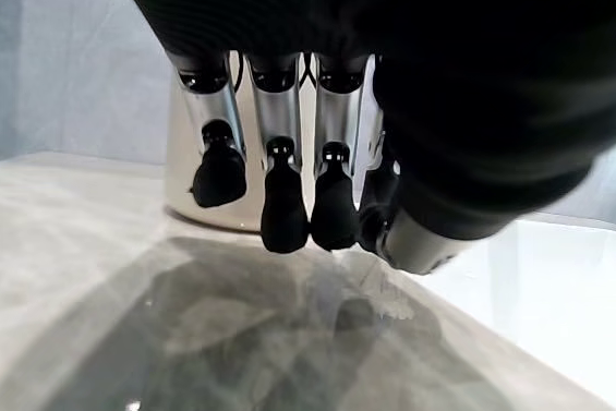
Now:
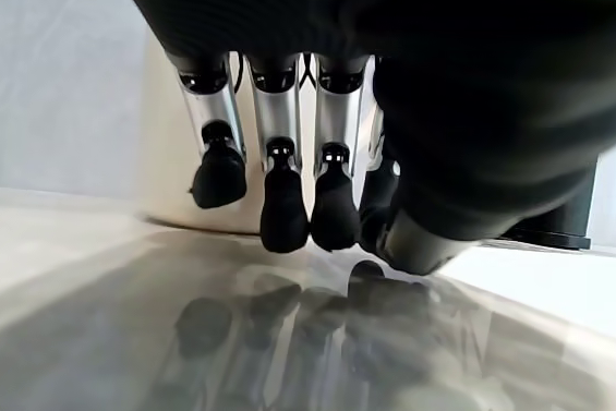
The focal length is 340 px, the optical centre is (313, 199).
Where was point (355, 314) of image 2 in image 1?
on the gripper
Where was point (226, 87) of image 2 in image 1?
on the gripper
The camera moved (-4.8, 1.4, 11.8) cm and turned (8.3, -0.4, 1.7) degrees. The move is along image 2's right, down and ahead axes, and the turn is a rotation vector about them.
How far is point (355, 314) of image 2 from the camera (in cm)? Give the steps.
In image 1: it moves with the camera, so can't triangulate
Depth ≈ 8.6 cm
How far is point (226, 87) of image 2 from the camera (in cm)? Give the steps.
In image 1: it moves with the camera, so can't triangulate
Depth ≈ 12.8 cm
